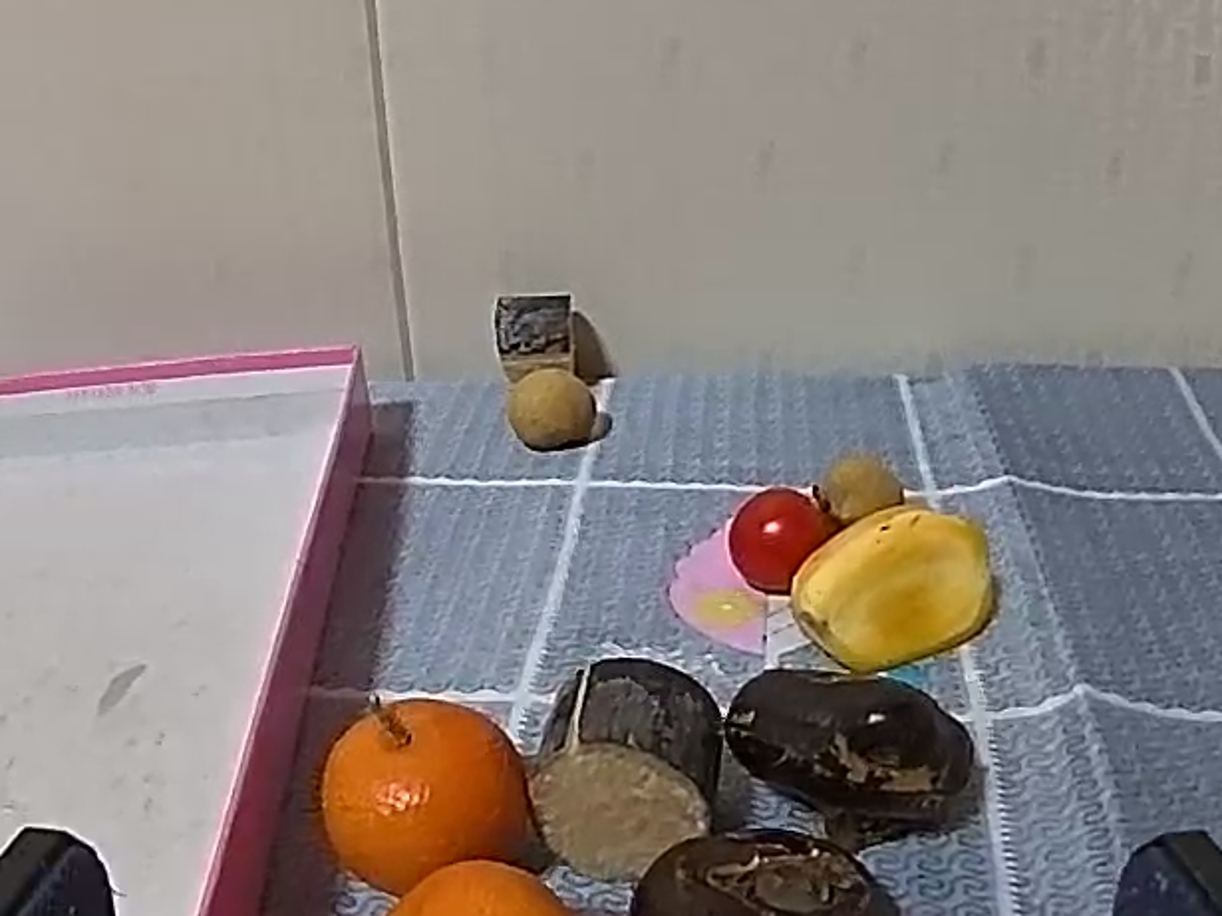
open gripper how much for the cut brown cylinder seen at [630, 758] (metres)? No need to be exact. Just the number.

0.03

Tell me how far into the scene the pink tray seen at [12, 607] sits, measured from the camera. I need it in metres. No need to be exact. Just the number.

0.32

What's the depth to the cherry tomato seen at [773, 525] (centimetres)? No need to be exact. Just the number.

31

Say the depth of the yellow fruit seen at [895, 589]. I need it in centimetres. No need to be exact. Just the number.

29

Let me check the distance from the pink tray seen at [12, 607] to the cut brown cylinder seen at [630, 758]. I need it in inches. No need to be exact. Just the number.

8

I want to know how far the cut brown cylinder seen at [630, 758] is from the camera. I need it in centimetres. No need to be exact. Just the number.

22

